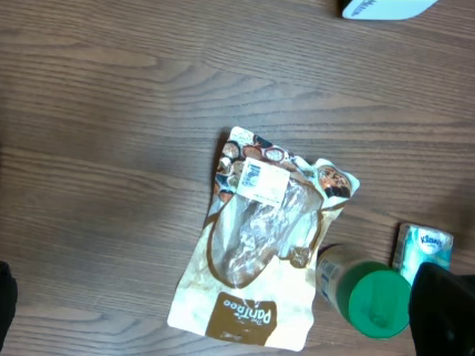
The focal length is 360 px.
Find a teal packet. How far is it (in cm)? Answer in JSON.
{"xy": [424, 243], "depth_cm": 39.0}
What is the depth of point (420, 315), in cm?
9.3
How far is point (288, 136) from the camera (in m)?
0.402
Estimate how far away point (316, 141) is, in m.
0.404
